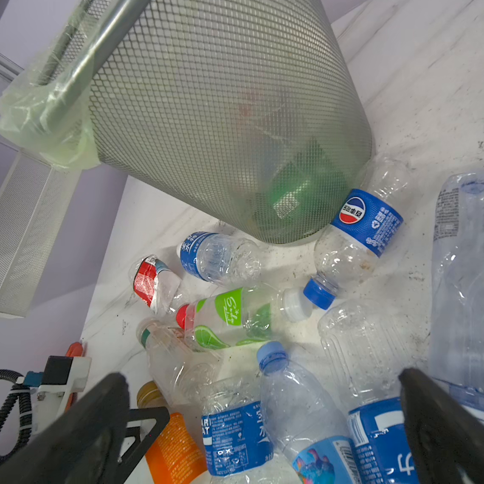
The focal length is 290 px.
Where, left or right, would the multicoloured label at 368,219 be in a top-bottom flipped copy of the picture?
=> right
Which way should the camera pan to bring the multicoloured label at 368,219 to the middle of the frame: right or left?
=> right
